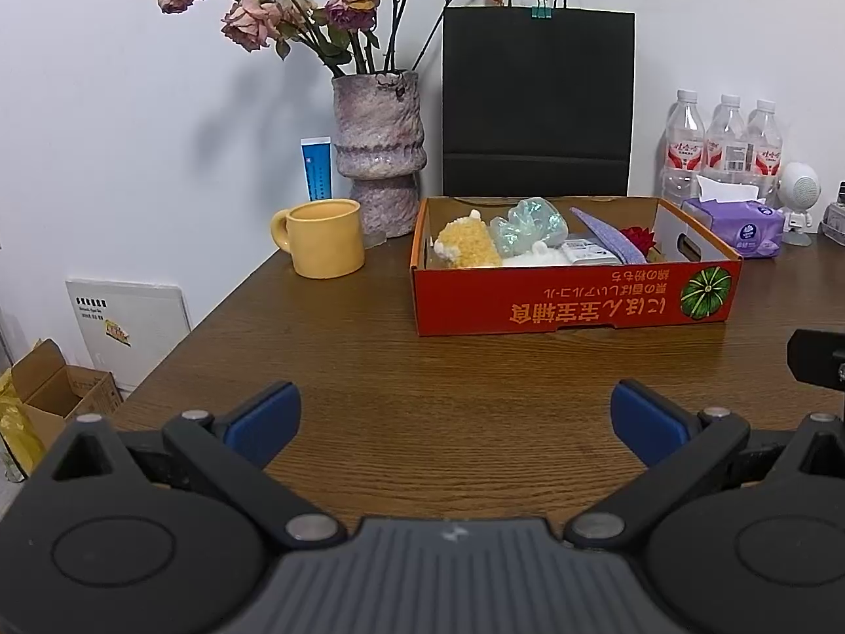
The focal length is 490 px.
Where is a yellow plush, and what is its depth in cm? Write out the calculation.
Location: (468, 240)
Opposite edges: (440, 258), (490, 236)
Size in the image = sqrt((490 - 440)**2 + (258 - 236)**2) = 55 px
Real size ~ 5.2 cm
Distance = focal length * real size / size in the image = 490 * 5.2 / 55 = 46.3 cm
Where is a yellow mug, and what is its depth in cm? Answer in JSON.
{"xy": [324, 237], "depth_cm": 56.4}
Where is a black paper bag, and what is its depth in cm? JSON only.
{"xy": [537, 99], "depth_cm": 60.4}
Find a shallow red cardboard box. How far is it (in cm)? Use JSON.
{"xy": [576, 306], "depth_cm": 44.4}
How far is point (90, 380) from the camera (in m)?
1.058
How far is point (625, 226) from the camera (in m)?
0.648
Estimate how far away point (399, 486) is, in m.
0.288
